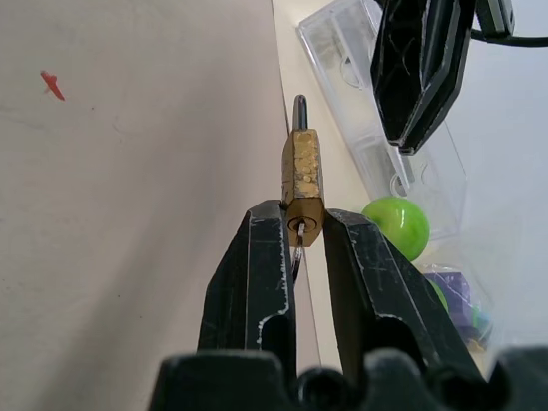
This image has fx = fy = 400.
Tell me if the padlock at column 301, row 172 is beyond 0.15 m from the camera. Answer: no
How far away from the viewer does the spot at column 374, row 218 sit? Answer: 0.422 m
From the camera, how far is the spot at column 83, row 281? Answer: 0.183 m
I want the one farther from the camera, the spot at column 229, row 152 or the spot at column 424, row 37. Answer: the spot at column 229, row 152
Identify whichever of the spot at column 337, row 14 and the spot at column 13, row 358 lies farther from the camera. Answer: the spot at column 337, row 14
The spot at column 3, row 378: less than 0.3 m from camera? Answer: yes
